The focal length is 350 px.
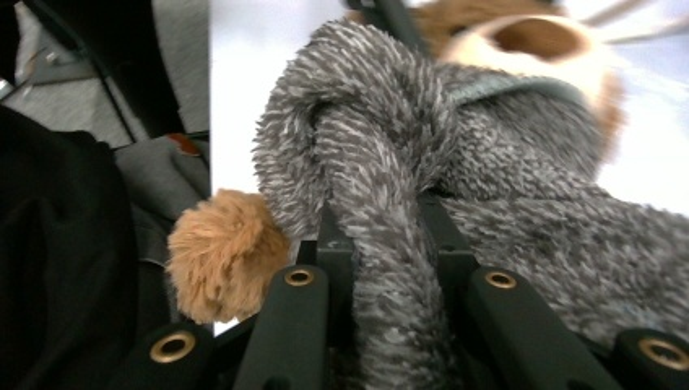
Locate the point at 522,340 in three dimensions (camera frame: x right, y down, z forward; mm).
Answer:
(27, 22, 54)

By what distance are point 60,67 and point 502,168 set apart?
145.1cm

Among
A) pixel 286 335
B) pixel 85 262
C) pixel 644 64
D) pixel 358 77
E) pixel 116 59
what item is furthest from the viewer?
pixel 116 59

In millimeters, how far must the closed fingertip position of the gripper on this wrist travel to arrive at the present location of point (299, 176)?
26

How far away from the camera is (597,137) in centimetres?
12.7

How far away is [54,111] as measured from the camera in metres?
1.07

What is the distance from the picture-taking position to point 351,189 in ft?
0.28

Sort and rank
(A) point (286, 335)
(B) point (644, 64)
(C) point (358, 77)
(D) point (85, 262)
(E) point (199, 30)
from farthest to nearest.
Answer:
(E) point (199, 30) > (B) point (644, 64) > (D) point (85, 262) > (C) point (358, 77) > (A) point (286, 335)

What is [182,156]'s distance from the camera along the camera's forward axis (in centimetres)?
34.2

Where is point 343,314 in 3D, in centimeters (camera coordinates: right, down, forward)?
(0.0, 2.6, 7.6)

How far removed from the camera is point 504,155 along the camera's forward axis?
4.37 inches

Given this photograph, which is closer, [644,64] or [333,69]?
[333,69]

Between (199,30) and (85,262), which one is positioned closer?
(85,262)

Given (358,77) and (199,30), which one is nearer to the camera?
(358,77)

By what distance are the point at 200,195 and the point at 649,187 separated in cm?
34.0

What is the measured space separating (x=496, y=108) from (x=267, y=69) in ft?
0.64

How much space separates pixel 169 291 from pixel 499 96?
0.862ft

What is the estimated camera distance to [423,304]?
0.07 metres

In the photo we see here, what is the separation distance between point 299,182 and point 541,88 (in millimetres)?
93

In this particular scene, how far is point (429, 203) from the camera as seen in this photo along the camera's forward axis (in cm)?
9.9

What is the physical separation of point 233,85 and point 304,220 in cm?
19.9

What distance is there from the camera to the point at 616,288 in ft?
0.28

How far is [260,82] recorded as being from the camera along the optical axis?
26.8 centimetres

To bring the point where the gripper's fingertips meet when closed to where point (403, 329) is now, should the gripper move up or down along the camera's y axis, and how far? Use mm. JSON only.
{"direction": "down", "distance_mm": 20}

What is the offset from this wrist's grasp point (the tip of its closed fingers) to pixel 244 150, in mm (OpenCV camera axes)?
(-78, -38, 134)

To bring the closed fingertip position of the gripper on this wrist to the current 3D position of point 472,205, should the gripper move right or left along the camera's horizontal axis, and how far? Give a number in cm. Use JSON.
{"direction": "right", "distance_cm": 3.1}

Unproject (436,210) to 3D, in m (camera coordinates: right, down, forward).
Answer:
(0.024, 0.004, 0.094)
